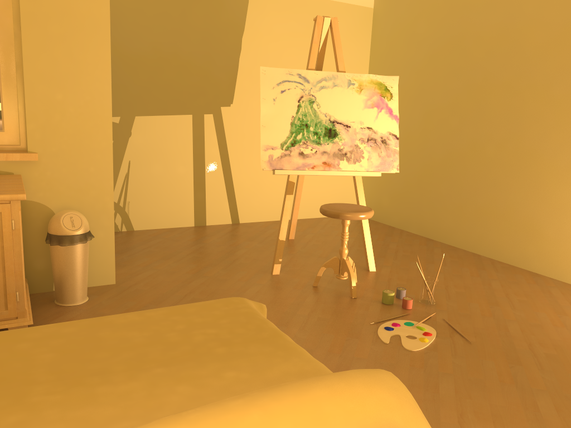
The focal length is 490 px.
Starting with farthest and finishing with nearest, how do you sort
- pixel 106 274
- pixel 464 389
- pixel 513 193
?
pixel 513 193
pixel 106 274
pixel 464 389

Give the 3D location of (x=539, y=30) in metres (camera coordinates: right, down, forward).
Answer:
(1.92, -1.39, 3.74)

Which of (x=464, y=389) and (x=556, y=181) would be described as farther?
(x=556, y=181)

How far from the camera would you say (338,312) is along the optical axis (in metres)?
2.90

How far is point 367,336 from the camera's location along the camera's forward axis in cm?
260

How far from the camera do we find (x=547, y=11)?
12.1 feet

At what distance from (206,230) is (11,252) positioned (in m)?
2.52

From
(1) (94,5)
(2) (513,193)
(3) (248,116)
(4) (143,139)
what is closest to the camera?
(1) (94,5)

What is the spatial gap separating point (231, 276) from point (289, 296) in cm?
53

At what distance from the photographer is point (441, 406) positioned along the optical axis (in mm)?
1989

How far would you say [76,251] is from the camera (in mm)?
2748

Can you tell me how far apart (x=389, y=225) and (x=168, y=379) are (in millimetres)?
4281

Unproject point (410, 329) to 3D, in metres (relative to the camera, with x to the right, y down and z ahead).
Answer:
(0.68, 0.63, 2.70)

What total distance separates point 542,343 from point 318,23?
2519 millimetres

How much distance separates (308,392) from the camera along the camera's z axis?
115 cm

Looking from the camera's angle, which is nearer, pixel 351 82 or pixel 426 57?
pixel 351 82

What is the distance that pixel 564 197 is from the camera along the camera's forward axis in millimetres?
3639

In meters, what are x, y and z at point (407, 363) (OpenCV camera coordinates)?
(0.57, 0.70, 2.33)

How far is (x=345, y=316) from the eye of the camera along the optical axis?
2.85 metres

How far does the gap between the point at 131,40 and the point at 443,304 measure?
3301 millimetres

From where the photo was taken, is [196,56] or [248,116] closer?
[196,56]

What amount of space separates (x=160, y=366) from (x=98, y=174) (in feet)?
6.34

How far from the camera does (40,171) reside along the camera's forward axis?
2.84 meters
